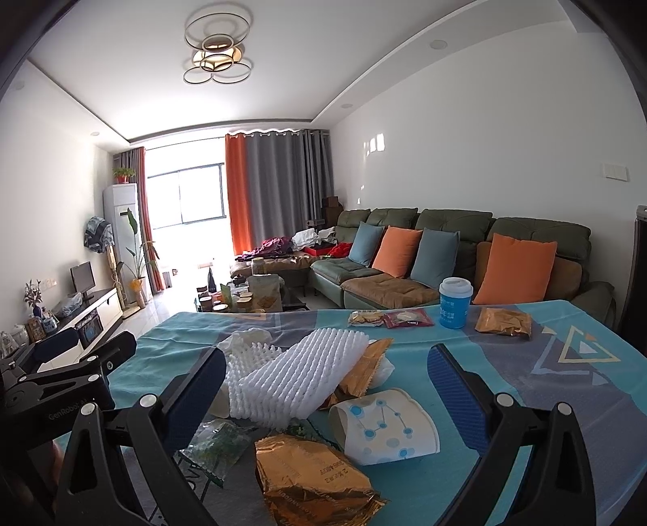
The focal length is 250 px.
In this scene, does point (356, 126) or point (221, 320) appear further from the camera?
point (356, 126)

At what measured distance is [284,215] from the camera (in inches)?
154.68

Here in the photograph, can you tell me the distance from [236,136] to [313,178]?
1.502 meters

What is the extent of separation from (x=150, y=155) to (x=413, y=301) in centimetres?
439.1

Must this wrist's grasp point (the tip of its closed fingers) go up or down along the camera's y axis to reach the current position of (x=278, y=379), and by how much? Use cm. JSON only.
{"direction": "down", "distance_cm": 4.4}

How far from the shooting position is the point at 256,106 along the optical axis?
8.667 feet

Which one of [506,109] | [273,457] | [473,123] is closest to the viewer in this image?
[273,457]

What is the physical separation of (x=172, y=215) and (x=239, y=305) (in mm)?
3459

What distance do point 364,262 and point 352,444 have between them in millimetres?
2219

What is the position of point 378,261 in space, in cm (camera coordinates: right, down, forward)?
(46.0, -16.0, 212.1)

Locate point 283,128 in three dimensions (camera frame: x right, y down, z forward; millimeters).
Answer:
(-704, -2521, 3539)

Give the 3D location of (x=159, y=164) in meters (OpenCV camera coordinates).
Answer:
(-2.783, -1.939, 3.129)

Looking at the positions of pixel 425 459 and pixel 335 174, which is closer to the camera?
pixel 425 459

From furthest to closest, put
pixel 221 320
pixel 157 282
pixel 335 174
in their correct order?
pixel 335 174 > pixel 157 282 > pixel 221 320

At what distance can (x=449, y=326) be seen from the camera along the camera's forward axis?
1.264 ft

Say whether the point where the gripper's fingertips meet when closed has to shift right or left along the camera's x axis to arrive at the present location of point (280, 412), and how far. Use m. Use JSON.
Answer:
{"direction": "left", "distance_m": 0.037}

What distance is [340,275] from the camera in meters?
2.047

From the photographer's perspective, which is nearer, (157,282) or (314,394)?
(314,394)

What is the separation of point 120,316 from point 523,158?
163.98 inches

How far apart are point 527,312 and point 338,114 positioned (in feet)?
12.322

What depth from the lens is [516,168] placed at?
1.184m

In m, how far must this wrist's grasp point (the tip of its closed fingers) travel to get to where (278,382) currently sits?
0.082

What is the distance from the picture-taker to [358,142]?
3.095 m

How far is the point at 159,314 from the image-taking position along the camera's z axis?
250.3cm

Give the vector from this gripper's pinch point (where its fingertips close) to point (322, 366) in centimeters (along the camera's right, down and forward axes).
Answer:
(-0.4, 3.5, 6.9)

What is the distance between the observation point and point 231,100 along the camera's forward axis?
2.303 metres

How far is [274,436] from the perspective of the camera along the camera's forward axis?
0.553 ft
